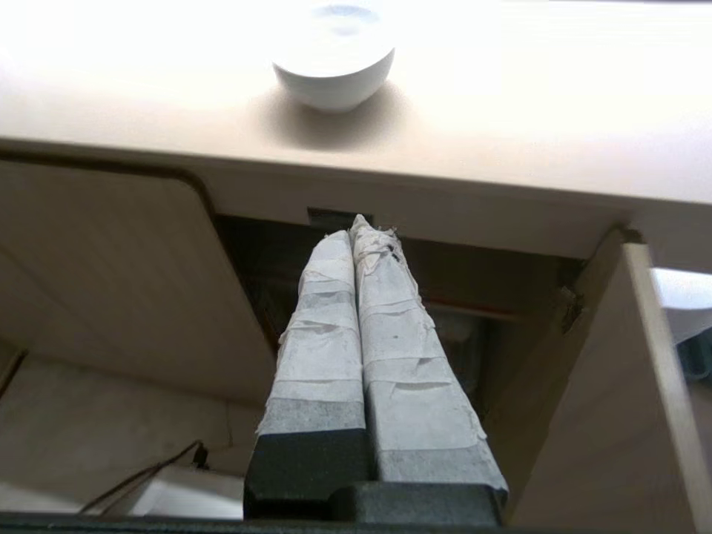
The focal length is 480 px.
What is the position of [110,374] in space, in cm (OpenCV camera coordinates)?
(-71.9, 31.7, 133.3)

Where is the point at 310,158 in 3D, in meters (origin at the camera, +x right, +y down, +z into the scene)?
(-0.041, -0.095, 0.415)

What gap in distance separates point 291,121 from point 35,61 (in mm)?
332

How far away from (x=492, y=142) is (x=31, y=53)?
0.528m

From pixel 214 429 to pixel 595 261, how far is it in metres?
1.093

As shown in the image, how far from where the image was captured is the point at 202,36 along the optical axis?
52.0 centimetres

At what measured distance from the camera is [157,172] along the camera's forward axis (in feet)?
1.498

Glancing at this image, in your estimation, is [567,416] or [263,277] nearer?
[567,416]

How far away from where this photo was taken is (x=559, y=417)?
1.775 ft

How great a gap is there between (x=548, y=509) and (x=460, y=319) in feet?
1.555

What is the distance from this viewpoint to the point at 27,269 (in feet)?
2.378

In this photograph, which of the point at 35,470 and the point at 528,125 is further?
the point at 35,470

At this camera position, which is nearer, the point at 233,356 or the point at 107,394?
the point at 233,356

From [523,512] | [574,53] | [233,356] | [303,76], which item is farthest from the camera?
[233,356]

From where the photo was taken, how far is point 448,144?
1.371 feet

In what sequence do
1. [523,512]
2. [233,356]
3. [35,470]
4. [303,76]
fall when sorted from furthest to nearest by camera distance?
1. [35,470]
2. [233,356]
3. [523,512]
4. [303,76]

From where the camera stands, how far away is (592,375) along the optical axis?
46.1 cm

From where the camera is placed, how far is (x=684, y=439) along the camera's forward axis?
32.6 cm

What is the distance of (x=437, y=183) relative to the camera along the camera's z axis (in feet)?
1.326

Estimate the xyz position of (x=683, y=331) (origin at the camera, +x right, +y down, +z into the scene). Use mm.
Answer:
(444, 89, 687)

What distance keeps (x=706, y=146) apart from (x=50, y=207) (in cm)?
65.9

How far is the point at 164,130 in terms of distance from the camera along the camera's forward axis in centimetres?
44.2

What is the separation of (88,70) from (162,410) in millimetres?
1019
